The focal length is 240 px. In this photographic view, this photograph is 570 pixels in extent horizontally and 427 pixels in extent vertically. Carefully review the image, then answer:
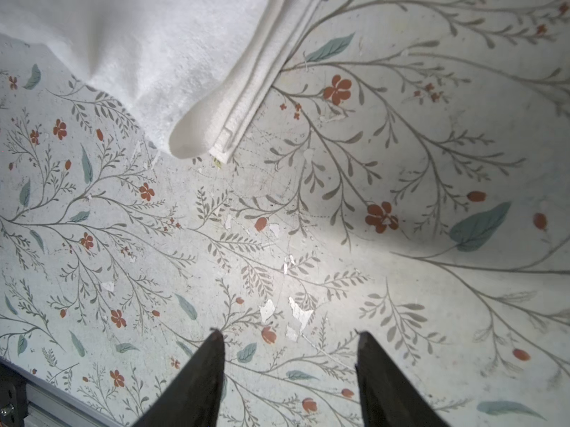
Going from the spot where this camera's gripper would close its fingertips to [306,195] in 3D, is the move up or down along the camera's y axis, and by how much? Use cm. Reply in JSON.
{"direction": "up", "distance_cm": 5.9}

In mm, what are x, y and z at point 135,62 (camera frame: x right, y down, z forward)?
(-111, -106, 180)

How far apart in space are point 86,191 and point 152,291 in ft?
0.340

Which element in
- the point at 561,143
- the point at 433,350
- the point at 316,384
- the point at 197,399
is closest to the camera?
the point at 197,399

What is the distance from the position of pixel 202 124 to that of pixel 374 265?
14.7 cm

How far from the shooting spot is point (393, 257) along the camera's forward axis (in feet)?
0.475

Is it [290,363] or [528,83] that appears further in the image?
[290,363]

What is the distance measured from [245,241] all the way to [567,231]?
0.593 ft

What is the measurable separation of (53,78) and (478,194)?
0.330m

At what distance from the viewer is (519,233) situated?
4.82 inches

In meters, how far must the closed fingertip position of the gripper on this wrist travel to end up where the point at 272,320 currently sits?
0.088

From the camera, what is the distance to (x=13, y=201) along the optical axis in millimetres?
255

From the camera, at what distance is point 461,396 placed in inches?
5.70

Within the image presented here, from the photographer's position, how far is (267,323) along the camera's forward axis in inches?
7.11

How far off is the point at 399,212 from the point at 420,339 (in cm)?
7.6

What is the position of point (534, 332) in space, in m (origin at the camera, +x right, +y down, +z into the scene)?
(0.136, 0.060, 0.128)

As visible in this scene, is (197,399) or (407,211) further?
(407,211)

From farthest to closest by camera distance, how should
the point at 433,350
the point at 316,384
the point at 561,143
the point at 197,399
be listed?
the point at 316,384 → the point at 433,350 → the point at 561,143 → the point at 197,399

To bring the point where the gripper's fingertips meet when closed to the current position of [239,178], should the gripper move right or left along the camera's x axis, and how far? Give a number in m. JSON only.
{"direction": "left", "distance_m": 0.033}

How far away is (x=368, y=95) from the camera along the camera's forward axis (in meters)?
0.135

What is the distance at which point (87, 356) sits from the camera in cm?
25.6

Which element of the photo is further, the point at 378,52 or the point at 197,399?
the point at 378,52

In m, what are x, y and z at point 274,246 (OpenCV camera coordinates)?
(-0.007, 0.021, 0.169)

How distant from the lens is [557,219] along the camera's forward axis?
0.116 metres

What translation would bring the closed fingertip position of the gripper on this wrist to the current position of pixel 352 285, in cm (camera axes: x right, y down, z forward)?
(4.2, -0.5, 6.0)

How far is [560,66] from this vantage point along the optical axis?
0.351 ft

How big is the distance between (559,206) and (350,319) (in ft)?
0.408
